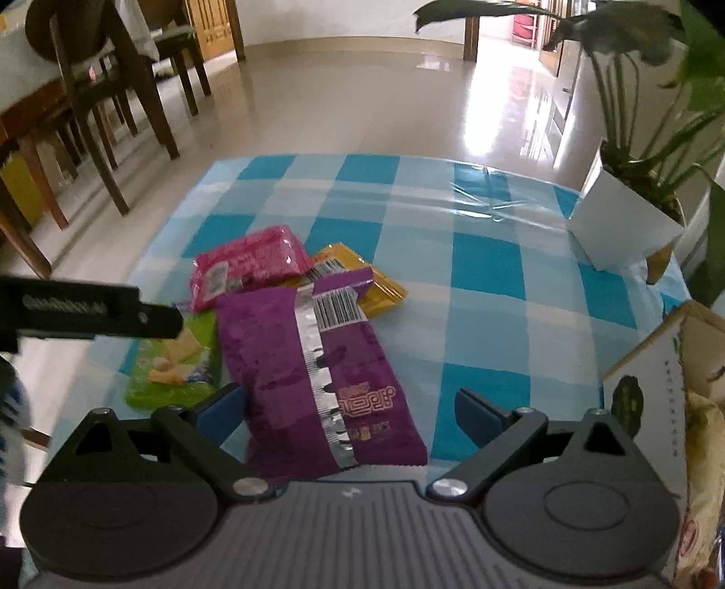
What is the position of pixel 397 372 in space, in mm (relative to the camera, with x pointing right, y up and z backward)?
(26, -35, -188)

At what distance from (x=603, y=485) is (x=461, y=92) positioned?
167.0 centimetres

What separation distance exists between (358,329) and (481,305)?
0.098m

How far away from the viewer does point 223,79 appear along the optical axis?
169.1 centimetres

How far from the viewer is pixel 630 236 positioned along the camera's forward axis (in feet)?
0.607

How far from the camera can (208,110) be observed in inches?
51.85

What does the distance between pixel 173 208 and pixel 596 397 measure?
0.986 m

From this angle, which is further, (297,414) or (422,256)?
(422,256)

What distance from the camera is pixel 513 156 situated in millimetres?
918

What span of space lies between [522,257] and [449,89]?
1.474 m

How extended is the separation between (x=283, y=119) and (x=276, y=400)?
124.7 centimetres

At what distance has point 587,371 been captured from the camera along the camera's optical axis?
179mm

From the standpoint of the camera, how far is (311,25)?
177.0cm

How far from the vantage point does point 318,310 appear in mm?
163

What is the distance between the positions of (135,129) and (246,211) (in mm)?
1658

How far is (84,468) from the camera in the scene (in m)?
0.048

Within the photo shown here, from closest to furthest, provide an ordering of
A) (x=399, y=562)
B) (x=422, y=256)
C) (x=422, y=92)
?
(x=399, y=562) → (x=422, y=256) → (x=422, y=92)

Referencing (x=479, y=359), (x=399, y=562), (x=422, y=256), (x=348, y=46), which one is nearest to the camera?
(x=399, y=562)

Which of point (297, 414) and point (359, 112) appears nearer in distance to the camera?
point (297, 414)

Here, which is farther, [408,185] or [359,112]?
[359,112]

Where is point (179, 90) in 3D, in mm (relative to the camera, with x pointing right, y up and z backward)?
(-1173, 1496, -1704)

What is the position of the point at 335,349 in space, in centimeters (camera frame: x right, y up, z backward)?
(-0.7, -1.8, -15.6)

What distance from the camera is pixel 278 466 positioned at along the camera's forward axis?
14.5 centimetres
